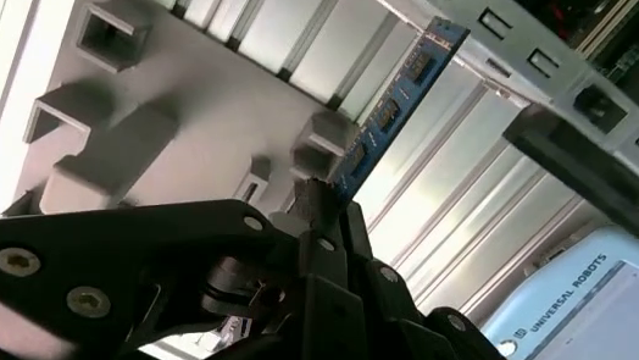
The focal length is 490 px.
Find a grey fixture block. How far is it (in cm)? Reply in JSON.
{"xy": [73, 104], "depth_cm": 31.1}
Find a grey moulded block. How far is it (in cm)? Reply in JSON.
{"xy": [115, 27], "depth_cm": 30.2}
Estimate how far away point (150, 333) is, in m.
0.10
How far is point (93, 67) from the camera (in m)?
0.32
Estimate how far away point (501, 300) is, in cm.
41.5
